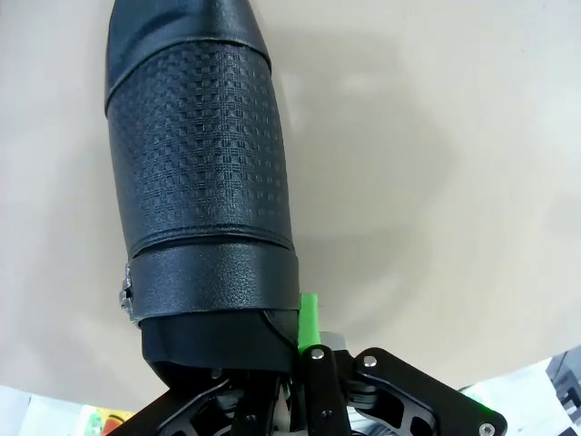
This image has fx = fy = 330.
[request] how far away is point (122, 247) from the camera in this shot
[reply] 196 millimeters
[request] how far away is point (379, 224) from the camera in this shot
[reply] 197 millimeters
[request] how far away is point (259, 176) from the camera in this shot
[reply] 113 millimeters
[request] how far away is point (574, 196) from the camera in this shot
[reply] 193 millimeters
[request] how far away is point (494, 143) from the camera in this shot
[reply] 177 millimeters
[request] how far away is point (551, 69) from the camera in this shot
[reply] 154 millimeters
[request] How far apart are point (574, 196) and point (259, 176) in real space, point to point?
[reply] 251 millimeters
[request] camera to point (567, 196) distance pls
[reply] 193 millimeters
